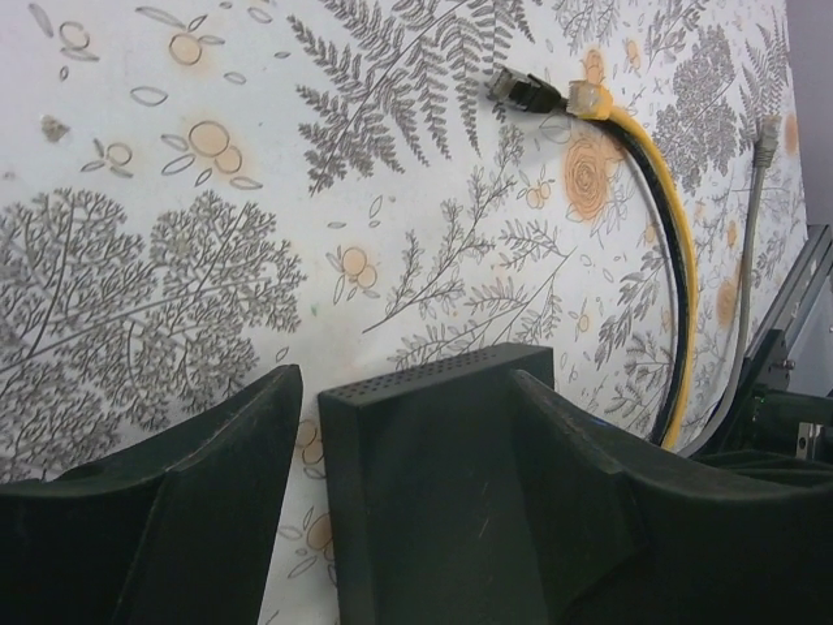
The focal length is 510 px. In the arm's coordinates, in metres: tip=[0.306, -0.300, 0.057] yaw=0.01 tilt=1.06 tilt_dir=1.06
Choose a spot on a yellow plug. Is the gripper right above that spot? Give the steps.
Yellow plug: at (591, 100)
Spot straight below the gripper: (335, 368)
Error right in the image: about 0.140 m
Error up in the image: about 0.125 m
Image right, in the arm's axes = (cos(yaw), sin(yaw)) = (cos(0.01), sin(0.01)) = (1.000, 0.010)
Image up, in the arm's axes = (-sin(yaw), cos(yaw)) = (-0.010, 1.000)
Move = error right * image right + error up * image up = 0.140 * (1.000, 0.010) + 0.125 * (-0.010, 1.000) = (0.139, 0.126) m
New position = tip + move = (0.306, -0.300) + (0.139, 0.126) = (0.445, -0.174) m
Length of the move = sqrt(0.139^2 + 0.126^2) = 0.188 m
Lined up (within 0.02 m)? 0.188 >= 0.02, so no
